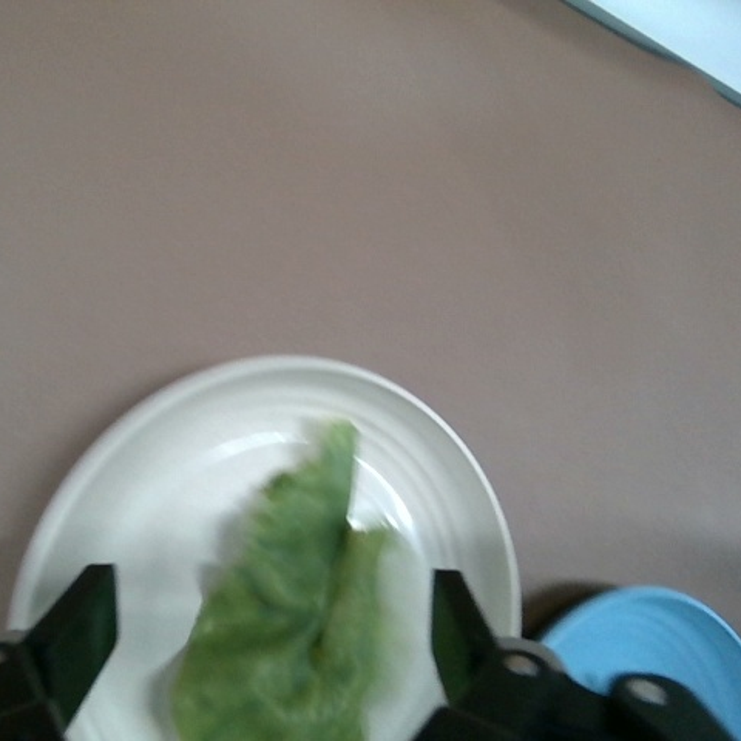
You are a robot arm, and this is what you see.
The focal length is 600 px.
to point at the lettuce how must the gripper move in left right and up down
Use mm. Spell it out. Answer: two millimetres right; thirty-four millimetres down
Advance the TCP 70 millimetres along its approach direction: would it remain short of the lettuce? True or false? Answer: false
